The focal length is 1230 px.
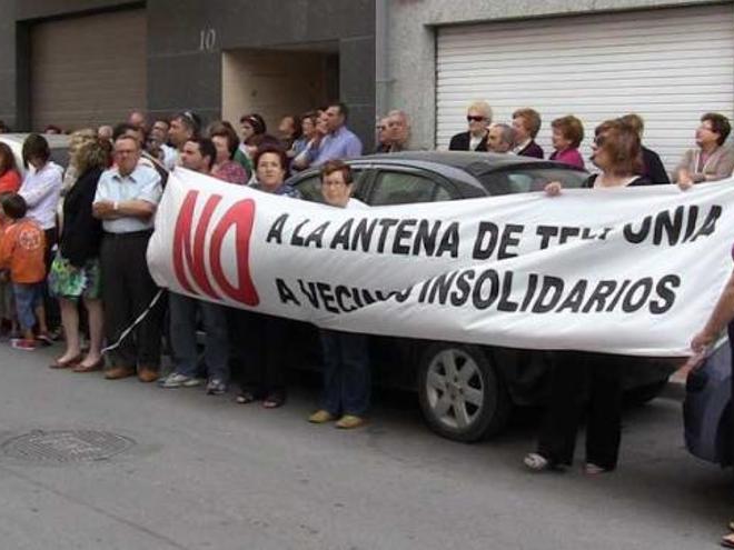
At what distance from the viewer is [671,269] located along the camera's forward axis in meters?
5.90

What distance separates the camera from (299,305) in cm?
748

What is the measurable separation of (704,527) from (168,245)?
4204 millimetres

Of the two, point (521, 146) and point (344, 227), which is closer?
point (344, 227)

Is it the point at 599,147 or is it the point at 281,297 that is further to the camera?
the point at 281,297

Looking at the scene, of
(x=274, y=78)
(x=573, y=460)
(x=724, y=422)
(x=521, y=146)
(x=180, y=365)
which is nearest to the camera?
(x=724, y=422)

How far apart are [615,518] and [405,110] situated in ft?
30.2

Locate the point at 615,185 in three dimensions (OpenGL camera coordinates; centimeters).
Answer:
(129, 47, -644)

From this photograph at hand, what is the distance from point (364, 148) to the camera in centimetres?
1465

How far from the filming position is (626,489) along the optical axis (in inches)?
244

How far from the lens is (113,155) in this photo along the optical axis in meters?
8.82

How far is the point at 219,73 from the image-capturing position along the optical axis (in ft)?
54.8

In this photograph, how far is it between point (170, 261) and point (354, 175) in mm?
1464

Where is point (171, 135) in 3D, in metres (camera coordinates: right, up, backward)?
(-1.78, 1.28, -11.16)

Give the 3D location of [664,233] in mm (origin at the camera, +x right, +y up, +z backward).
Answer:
(1447, 200, -6024)

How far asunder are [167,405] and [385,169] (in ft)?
6.95

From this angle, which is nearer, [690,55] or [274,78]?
[690,55]

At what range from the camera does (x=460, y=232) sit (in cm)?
676

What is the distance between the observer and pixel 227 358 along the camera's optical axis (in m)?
8.44

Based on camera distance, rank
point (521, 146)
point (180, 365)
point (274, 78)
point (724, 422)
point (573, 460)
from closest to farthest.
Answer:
point (724, 422) < point (573, 460) < point (180, 365) < point (521, 146) < point (274, 78)

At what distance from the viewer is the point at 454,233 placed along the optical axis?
677 cm

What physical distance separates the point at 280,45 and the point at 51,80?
6.65m

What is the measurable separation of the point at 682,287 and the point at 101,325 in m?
4.84
